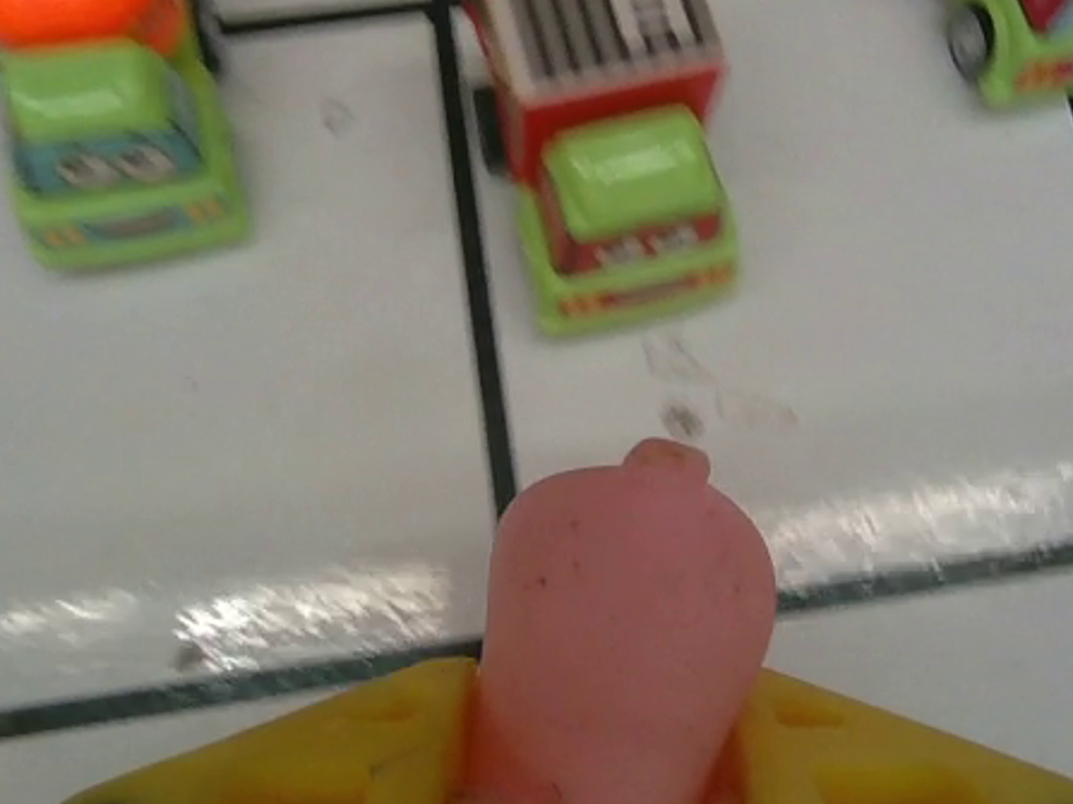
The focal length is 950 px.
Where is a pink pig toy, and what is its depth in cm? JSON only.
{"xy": [620, 673], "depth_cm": 7.2}
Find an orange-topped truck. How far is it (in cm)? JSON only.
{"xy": [92, 49], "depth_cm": 11.7}
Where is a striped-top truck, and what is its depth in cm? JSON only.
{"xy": [608, 123], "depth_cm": 11.7}
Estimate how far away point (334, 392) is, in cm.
13.8
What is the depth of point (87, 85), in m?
0.116
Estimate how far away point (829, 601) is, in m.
0.132
